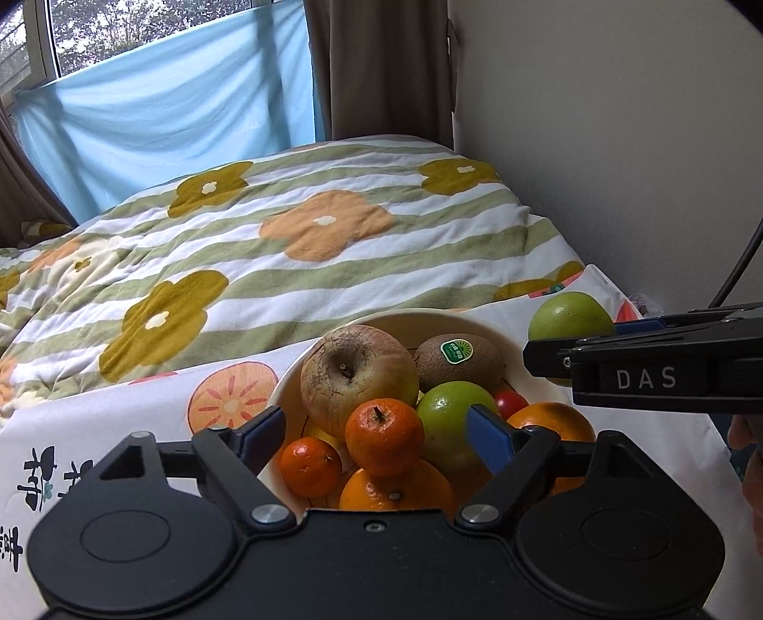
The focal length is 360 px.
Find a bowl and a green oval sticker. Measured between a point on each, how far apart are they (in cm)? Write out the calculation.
Bowl: pixel (286, 387), depth ~ 23.0 cm
Green oval sticker: pixel (457, 351), depth ~ 23.1 cm
Offset in the image plane ~ 11.5 cm
Depth offset = 23.1 - 23.0 = 0.1 cm
Straight-line distance = sqrt(offset in the image plane**2 + depth offset**2) = sqrt(11.5**2 + 0.1**2) = 11.5 cm
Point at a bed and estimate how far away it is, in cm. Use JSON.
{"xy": [296, 229], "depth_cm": 74.4}
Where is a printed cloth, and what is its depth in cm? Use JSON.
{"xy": [143, 410], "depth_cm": 25.8}
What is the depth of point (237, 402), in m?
0.263
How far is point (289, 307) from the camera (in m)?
0.584
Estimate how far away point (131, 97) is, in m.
0.909
